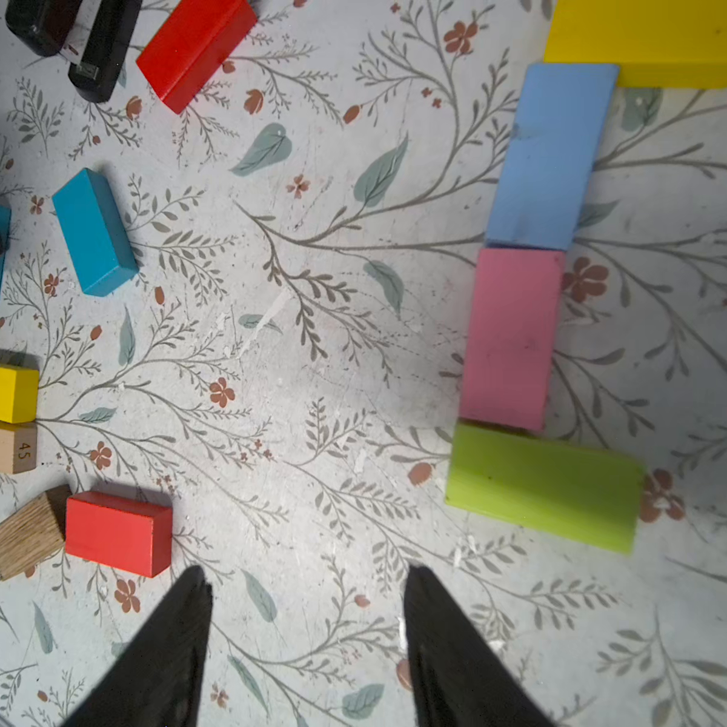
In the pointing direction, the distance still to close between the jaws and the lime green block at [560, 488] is 4.7 centimeters.
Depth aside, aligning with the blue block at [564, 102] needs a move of 8.9 centimeters right and 9.9 centimeters up.
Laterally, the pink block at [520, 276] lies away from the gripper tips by 7.5 centimeters right.
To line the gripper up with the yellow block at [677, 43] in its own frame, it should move 11.9 centimeters right and 11.4 centimeters up.
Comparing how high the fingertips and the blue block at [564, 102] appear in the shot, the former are lower.
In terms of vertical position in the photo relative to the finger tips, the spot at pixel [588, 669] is further down.
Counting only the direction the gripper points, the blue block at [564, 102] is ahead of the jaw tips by 10.4 centimeters.
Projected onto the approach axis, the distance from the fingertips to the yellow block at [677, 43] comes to 10.0 centimeters.
